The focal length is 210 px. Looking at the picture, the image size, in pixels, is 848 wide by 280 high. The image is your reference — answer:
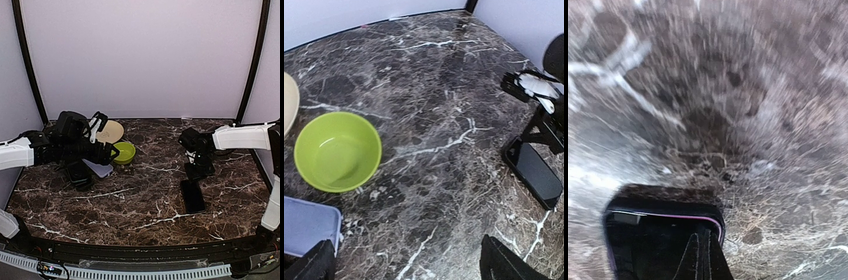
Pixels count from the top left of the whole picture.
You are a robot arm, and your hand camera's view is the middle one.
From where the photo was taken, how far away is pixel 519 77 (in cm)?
29.5

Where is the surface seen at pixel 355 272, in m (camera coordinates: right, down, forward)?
(-0.084, 0.171, 0.223)

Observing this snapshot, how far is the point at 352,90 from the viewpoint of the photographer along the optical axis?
0.361m

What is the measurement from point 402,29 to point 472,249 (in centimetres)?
51.5

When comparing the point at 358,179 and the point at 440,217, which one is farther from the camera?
the point at 440,217

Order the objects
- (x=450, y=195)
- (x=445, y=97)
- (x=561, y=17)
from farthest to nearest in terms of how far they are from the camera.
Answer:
(x=561, y=17) → (x=445, y=97) → (x=450, y=195)

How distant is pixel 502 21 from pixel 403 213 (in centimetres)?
73.2

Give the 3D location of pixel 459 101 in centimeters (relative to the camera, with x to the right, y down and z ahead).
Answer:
(7.1, -7.5, 41.0)

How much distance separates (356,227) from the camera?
0.254m

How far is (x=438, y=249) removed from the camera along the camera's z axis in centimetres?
26.6

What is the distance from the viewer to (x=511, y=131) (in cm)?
40.9

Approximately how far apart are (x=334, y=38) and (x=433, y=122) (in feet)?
1.022

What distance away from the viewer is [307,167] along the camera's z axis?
0.243 m

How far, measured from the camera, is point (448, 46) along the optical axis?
0.504 metres

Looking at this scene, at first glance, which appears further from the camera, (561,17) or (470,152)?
(561,17)

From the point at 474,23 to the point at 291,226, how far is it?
2.394ft

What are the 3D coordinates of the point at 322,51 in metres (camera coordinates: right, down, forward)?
(-0.219, -0.195, 0.394)

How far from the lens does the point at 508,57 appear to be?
0.560 metres

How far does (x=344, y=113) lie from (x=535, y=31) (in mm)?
666

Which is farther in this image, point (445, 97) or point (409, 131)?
point (445, 97)

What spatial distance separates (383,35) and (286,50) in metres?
0.240

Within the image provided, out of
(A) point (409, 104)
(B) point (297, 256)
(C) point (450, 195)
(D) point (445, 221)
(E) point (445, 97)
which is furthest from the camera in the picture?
(E) point (445, 97)

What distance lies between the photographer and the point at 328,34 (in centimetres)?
45.0
